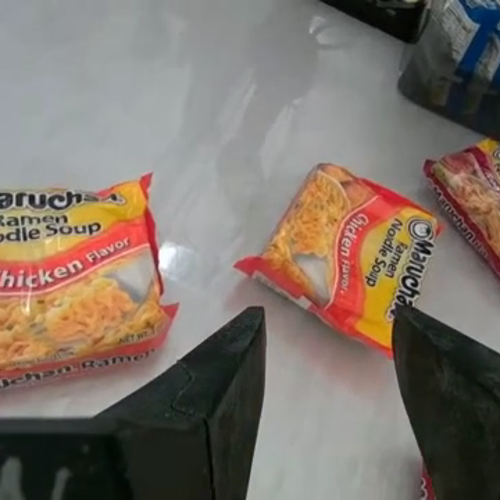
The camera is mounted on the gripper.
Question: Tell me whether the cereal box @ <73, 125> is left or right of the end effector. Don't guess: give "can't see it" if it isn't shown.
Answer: can't see it

Question: Is there a chicken-flavour packet in view? Reply YES or NO.
Answer: YES.

